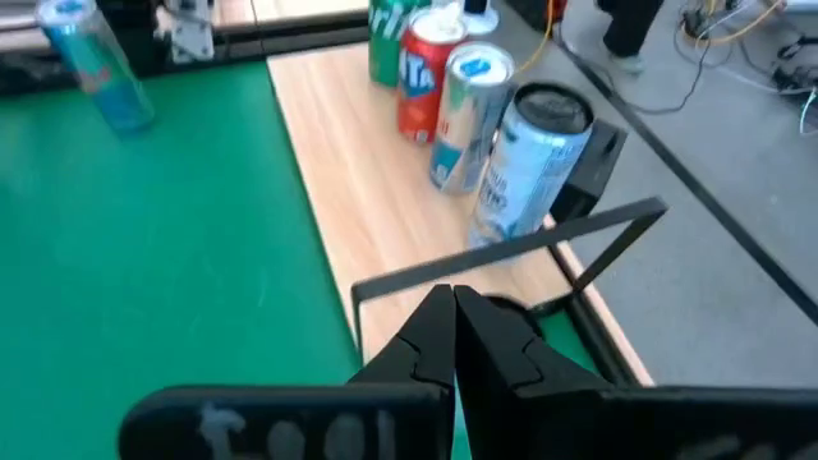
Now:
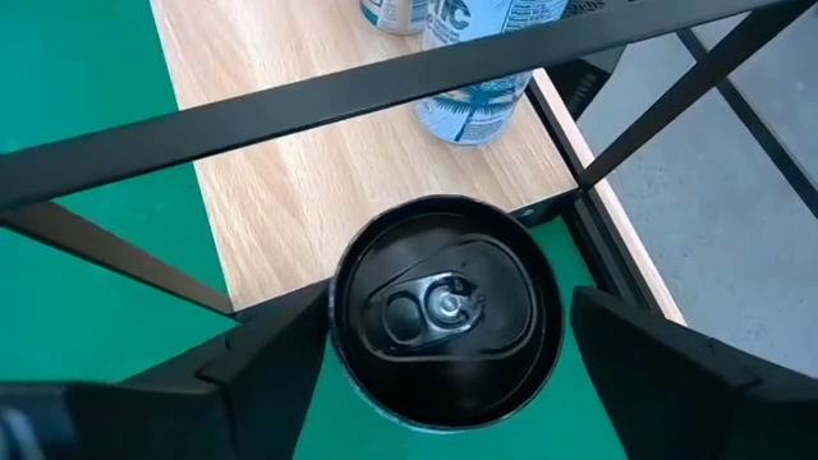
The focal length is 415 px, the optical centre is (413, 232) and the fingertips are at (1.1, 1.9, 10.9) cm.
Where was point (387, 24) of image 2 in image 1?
[448, 188]
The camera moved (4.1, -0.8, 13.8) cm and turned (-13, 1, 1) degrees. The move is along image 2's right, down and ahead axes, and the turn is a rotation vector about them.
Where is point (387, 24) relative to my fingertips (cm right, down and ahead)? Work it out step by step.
Match in image 1: (448, 188)
Lens distortion: small
With the camera's turn undone = (448, 188) rotated by (13, -1, -1) degrees = (441, 88)
Shift in y = 88 − 24 = 64 px
Pixels from centre = 88 − 232 = -144 px
Depth = (focal length × move down − pixels from centre × move ahead) / shift = (415 × (-0.8) − (-144) × 13.8) / 64 = (-332 − (-1987.2)) / 64 = 1655.2 / 64 = 25.9 cm
Right of the camera = (x − centre x) × depth / focal length = (387 − 413) × 25.9 / 415 = -1.6 cm
Down from the camera = (y − centre y) × depth / focal length = (24 − 232) × 25.9 / 415 = -13.0 cm
From the fingertips = (right, down, depth) − fingertips = (-1.6, -13.0, 25.9) − (1.1, 1.9, 10.9) = (-2.7, -14.9, 15.0) cm
Would closing now pinch that exact spot? no
